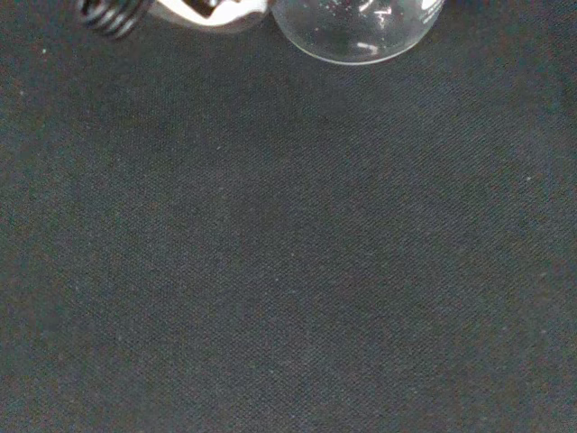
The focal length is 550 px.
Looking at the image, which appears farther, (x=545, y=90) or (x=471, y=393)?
(x=545, y=90)

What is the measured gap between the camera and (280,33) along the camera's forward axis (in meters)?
0.17

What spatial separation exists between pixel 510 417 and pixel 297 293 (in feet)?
0.19

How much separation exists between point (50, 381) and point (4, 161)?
62 mm

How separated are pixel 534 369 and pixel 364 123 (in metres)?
0.08

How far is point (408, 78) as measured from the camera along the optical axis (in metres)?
0.16

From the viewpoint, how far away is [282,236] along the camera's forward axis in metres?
0.14

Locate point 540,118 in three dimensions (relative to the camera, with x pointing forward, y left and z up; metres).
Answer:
(0.157, -0.070, 0.028)

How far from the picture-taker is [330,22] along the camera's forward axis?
0.16 m

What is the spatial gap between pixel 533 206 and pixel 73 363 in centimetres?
12.5

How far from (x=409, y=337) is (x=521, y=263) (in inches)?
1.39

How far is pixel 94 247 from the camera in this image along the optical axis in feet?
0.48

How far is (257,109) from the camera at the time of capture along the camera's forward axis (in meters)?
0.16

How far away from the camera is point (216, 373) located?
13.5 cm

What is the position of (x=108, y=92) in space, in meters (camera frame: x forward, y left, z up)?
(0.161, 0.053, 0.036)

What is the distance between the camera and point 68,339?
13.8cm

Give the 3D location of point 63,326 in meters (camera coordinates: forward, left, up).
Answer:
(0.139, 0.057, -0.027)

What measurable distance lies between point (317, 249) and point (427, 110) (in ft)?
0.17

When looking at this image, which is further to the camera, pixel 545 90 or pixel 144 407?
pixel 545 90

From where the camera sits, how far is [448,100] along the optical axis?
0.519 ft
